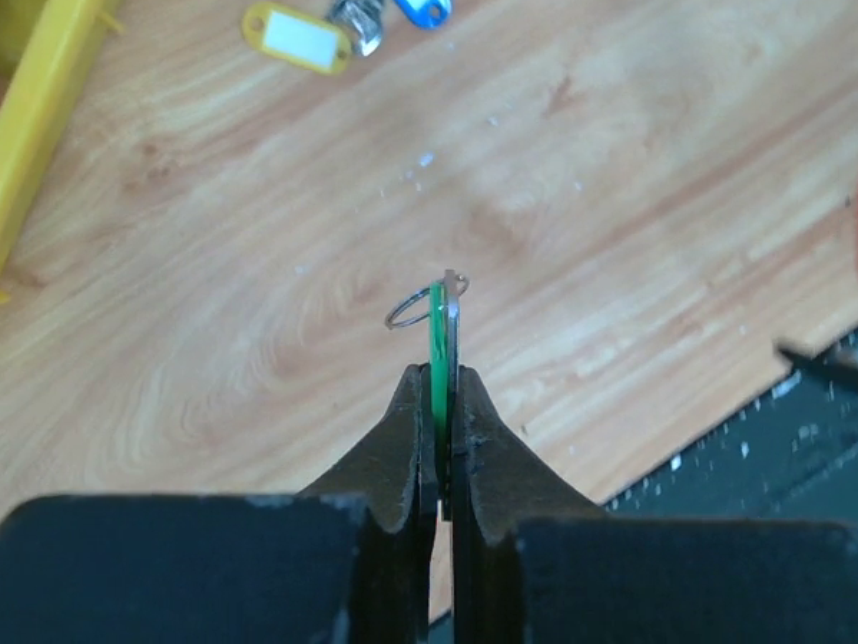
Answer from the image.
(1) Assuming the axes x forward, y right, z down, what is the location of the yellow tag in centimetres relative to the camera?
Solution: (27.5, -7.2, -12.1)
